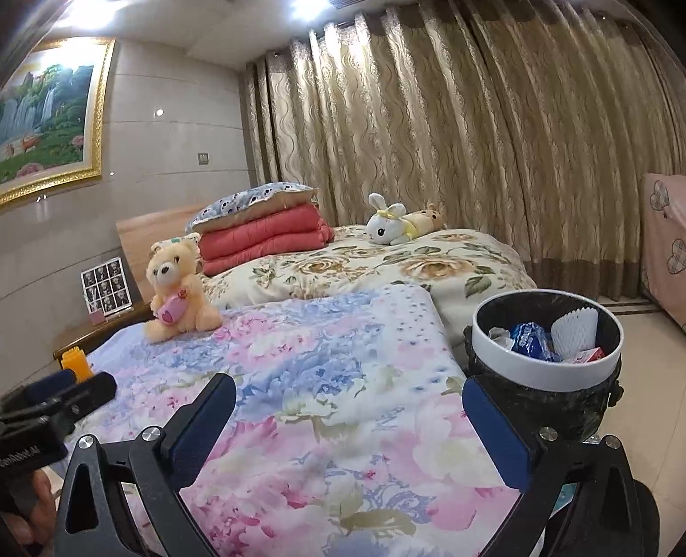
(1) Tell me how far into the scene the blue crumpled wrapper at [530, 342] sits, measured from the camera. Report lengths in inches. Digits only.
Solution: 10.7
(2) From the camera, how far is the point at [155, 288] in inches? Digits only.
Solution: 19.9
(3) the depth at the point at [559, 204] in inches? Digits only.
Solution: 47.2
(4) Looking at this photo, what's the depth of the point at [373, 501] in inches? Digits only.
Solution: 5.3
